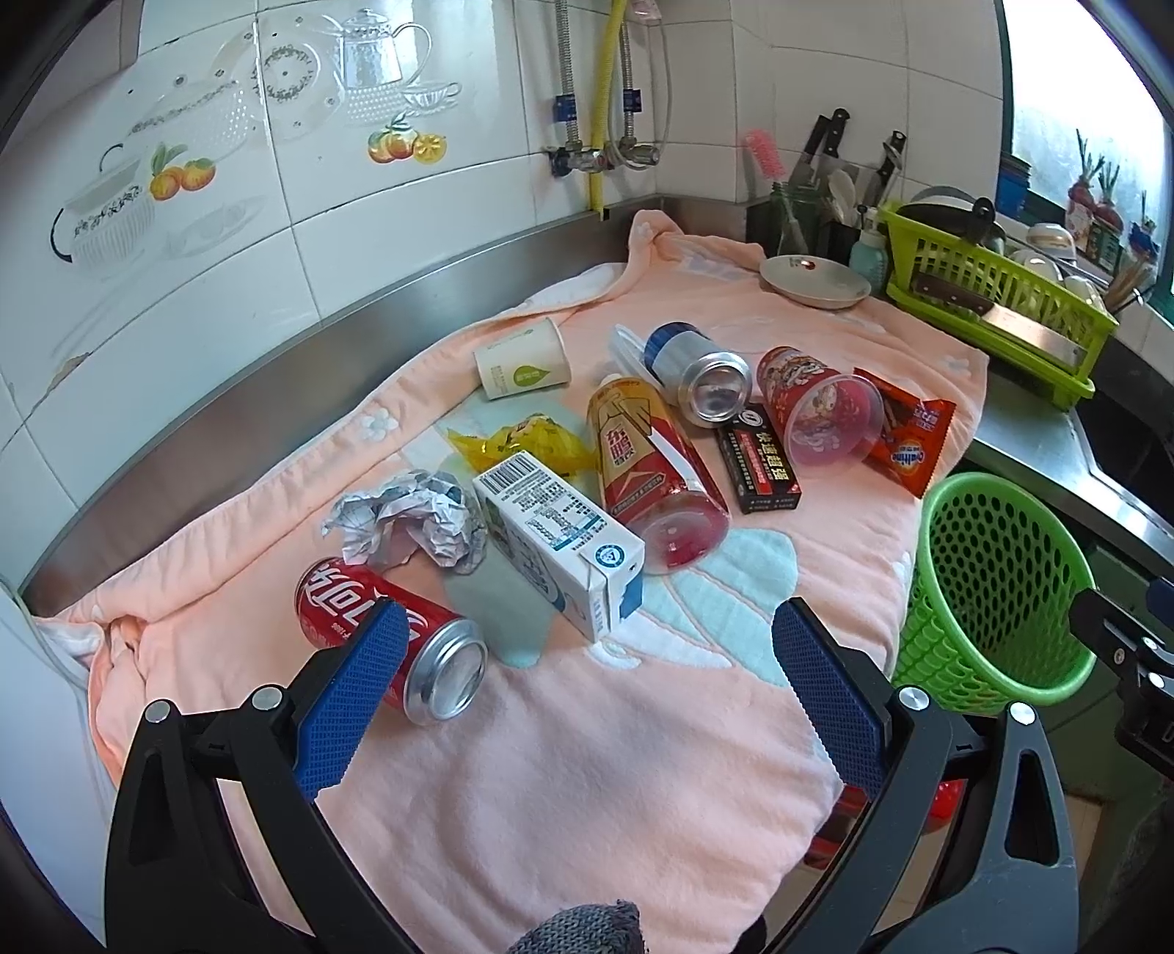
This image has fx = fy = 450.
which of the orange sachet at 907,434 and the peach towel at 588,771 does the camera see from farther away orange sachet
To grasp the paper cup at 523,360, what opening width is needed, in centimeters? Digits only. 5.9
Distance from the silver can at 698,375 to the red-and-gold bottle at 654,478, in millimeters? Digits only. 115
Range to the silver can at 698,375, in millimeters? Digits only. 325
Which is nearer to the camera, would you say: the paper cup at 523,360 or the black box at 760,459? black box
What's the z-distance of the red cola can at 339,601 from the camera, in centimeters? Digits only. 20.8
